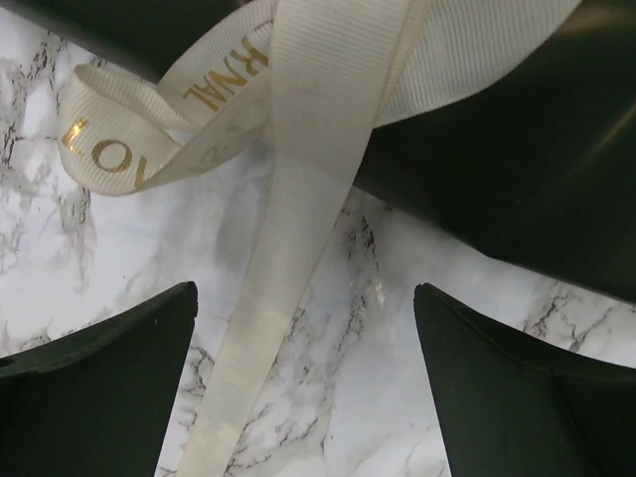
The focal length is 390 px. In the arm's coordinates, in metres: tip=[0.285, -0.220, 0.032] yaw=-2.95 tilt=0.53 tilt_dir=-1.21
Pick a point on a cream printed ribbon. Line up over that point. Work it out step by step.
Cream printed ribbon: pixel (301, 75)
Where the gripper would land: (309, 274)
Gap right in the picture ≈ 0.007 m (measured in the arm's xy plane; from this camera angle, the point appears left of the landing spot)
Gap up in the picture ≈ 0.074 m
Picture right, in the arm's axes = (cos(yaw), sin(yaw)) = (cos(-2.95), sin(-2.95)) = (-0.982, -0.190)
Picture up, in the arm's axes = (-sin(yaw), cos(yaw)) = (0.190, -0.982)
Move = gap right × picture right + gap up × picture up = 0.007 × (-0.982, -0.190) + 0.074 × (0.190, -0.982) = (0.007, -0.074) m
Goal = tip + move = (0.285, -0.220) + (0.007, -0.074) = (0.292, -0.294) m
Distance to move = √(0.007² + (-0.074)²) = 0.074 m
Lined up already (within 0.02 m)? 0.074 ≥ 0.02, so no
